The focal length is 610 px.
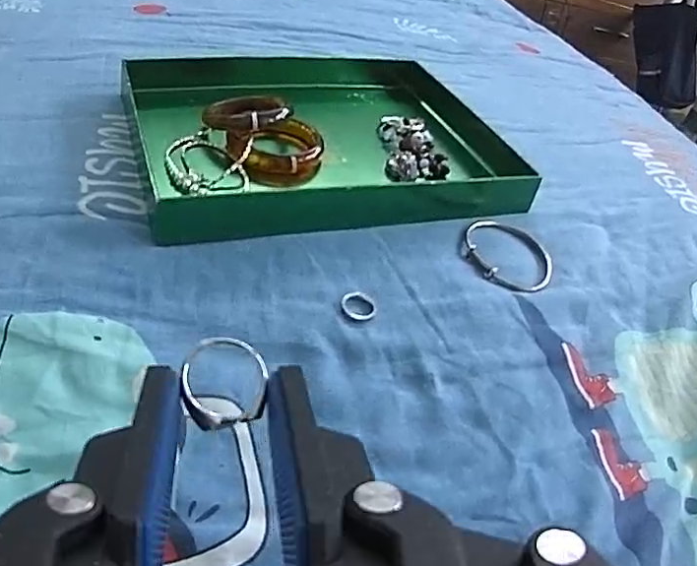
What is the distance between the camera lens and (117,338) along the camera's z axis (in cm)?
30.4

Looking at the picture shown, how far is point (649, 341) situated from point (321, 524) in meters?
0.388

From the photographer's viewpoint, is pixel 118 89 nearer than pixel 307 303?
No

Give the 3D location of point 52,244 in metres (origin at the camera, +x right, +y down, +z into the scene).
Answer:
(-0.179, -0.022, 0.337)

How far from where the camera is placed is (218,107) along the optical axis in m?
0.475

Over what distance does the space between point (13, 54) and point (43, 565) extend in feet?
2.000

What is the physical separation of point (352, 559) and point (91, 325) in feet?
0.876

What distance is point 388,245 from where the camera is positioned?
0.407 m

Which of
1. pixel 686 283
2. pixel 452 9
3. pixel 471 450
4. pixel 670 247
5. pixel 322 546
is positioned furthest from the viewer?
pixel 452 9

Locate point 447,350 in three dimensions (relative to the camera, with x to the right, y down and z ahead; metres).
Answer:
(0.058, 0.040, 0.350)

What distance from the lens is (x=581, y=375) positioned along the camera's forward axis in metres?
0.359

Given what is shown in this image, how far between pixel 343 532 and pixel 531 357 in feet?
0.988

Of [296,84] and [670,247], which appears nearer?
[670,247]

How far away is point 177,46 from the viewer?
23.16 inches

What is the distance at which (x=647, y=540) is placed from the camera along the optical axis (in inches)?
11.09

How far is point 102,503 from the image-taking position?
0.255 feet

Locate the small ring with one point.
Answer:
(224, 395)

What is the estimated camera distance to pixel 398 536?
0.076 meters
